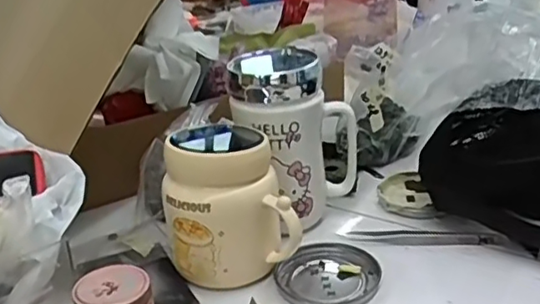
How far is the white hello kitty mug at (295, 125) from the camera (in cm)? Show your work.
Edges: (251, 51), (344, 195)
Real size ≈ 14.5 cm
Size in pixels = √((344 − 251)² + (195 − 51)²) = 171 px
Focal length ≈ 610 px
Depth = focal length × real size ÷ size in pixels = 610 × 14.5 ÷ 171 = 51.7 cm
